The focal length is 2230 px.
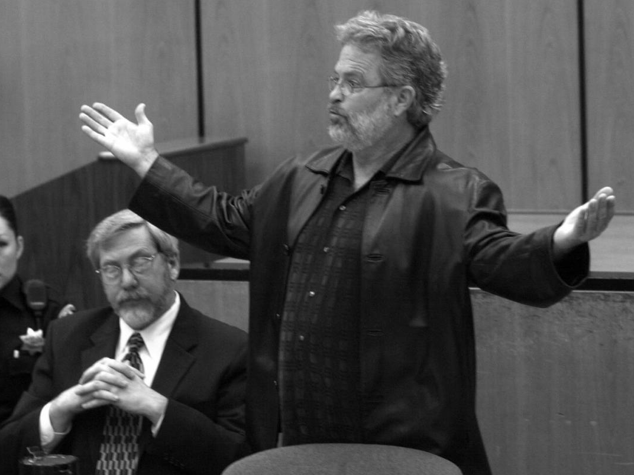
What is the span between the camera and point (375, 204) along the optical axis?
4.49 m

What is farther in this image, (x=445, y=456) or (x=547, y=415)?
(x=547, y=415)

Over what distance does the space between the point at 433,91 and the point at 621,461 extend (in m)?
1.82

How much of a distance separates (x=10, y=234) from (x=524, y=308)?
189cm

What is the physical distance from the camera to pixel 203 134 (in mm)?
10204

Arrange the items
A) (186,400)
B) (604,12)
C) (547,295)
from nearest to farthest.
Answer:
(547,295), (186,400), (604,12)

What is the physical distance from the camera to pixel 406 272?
436 centimetres

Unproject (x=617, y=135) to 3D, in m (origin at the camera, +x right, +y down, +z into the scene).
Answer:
(1.22, -0.42, 9.10)

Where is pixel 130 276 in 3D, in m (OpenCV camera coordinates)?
(-0.46, 0.10, 5.55)

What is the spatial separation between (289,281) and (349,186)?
237mm

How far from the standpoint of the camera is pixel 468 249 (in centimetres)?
429

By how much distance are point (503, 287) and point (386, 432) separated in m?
0.41

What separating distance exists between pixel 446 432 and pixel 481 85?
5.15 metres

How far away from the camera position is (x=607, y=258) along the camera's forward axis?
22.5 feet

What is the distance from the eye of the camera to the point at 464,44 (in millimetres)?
9340

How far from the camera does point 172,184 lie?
4.77 metres

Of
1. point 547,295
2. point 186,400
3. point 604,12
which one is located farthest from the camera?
point 604,12

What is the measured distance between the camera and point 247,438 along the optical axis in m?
4.85

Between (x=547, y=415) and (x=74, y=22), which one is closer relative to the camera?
(x=547, y=415)

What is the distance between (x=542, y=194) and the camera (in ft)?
30.6

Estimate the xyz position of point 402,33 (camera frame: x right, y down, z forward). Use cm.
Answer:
(17, -42, 454)

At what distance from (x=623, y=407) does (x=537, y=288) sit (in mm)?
2153

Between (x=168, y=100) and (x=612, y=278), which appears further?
(x=168, y=100)
